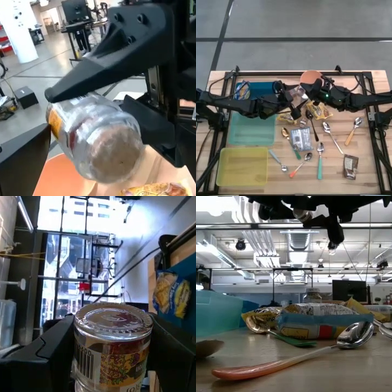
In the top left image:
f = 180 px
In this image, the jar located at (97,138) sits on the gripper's left.
